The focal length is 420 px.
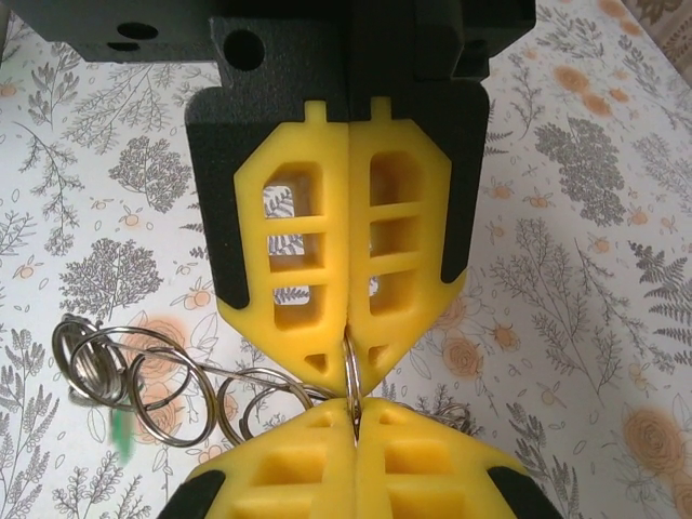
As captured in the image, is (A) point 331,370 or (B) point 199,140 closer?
(B) point 199,140

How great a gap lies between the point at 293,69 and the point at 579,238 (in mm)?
356

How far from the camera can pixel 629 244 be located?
1.194ft

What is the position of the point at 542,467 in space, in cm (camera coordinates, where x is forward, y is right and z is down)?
(26.7, 12.4, 13.3)

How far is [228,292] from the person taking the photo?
0.263ft

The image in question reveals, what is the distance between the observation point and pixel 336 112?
0.071m

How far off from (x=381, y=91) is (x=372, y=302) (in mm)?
46

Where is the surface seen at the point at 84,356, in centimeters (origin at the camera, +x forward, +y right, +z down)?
(24.7, -15.6, 5.7)

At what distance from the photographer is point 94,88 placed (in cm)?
35.4

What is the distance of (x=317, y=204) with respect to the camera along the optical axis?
0.080 m

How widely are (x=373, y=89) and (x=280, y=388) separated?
224mm

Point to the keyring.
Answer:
(353, 384)

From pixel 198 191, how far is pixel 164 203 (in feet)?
0.879

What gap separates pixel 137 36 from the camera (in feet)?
0.247

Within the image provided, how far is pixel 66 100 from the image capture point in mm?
344

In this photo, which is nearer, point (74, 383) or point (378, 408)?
point (378, 408)

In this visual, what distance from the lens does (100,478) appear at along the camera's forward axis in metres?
0.230

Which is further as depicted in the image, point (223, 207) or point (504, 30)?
point (504, 30)
